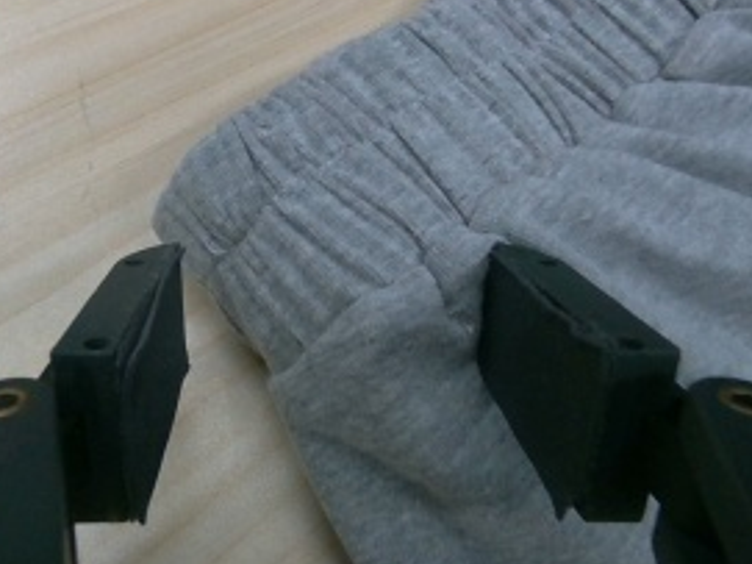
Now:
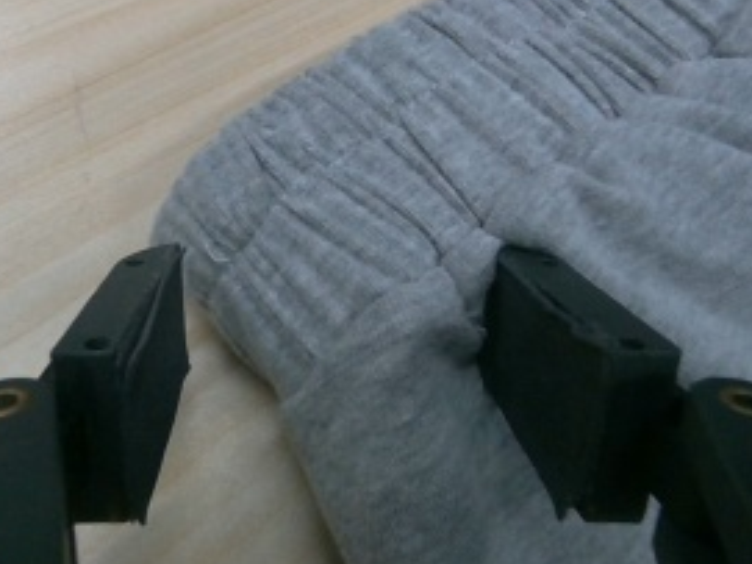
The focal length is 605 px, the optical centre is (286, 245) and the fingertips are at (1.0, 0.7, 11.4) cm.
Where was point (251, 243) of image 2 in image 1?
[244, 240]
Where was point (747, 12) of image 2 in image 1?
[690, 39]
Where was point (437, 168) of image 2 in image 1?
[425, 169]
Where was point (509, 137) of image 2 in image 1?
[489, 151]
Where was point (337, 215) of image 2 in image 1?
[324, 218]
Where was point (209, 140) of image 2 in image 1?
[206, 135]
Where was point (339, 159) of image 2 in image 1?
[330, 161]
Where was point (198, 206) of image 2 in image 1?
[195, 202]
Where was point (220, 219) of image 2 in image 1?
[215, 216]
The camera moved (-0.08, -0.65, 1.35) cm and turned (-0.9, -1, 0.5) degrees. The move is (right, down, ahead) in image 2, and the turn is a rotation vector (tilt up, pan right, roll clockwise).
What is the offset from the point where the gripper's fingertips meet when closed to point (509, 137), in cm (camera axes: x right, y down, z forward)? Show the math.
Same point in image 1: (489, 151)
Lens distortion: small
Without the rotation = (489, 151) rotated by (0.9, 1, -0.5) degrees = (500, 139)
Disparity in x = 500 - 509 = -9 px, too small to triangulate
Estimated depth: about 14.8 cm
Right of the camera = (x - centre x) * depth / focal length = (509 - 286) * 14.8 / 605 = 5.5 cm
Down from the camera = (y - centre y) * depth / focal length = (137 - 245) * 14.8 / 605 = -2.6 cm
Offset = (right, down, depth) - fingertips = (5.5, -2.6, 14.8) - (1.0, 0.7, 11.4) = (4.5, -3.3, 3.4) cm
Would the fingertips close on that exact spot? no
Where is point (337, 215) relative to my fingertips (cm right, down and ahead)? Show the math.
Same point in image 1: (324, 218)
Lens distortion: small
Without the rotation = (324, 218) rotated by (0.9, 1, -0.5) degrees = (334, 208)
Disparity in y = 208 - 215 = -7 px, too small to triangulate
Estimated depth: about 11.9 cm
Right of the camera = (x - centre x) * depth / focal length = (337 - 286) * 11.9 / 605 = 1.0 cm
Down from the camera = (y - centre y) * depth / focal length = (215 - 245) * 11.9 / 605 = -0.6 cm
Offset = (right, down, depth) - fingertips = (1.0, -0.6, 11.9) - (1.0, 0.7, 11.4) = (0.0, -1.3, 0.5) cm
Would the fingertips close on that exact spot? maybe
